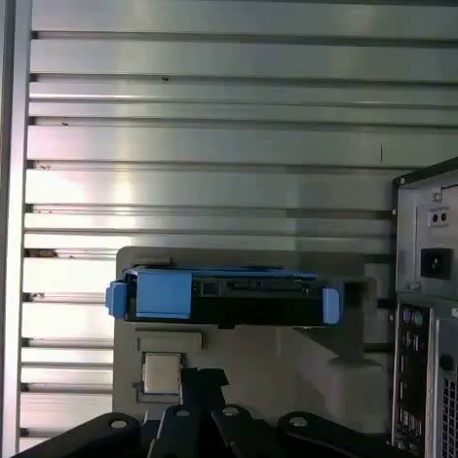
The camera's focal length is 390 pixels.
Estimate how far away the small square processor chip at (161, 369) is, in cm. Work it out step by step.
True size ≈ 3.3 cm
Edge pixels: (160, 394), (163, 353)
Size in pixels = √((163 - 160)² + (394 - 353)²) = 41 px
Depth = focal length · true size / size in pixels = 390 · 3.3 / 41 = 31.4 cm
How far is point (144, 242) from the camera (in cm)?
34.6
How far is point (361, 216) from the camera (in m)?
0.348
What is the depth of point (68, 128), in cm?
35.1
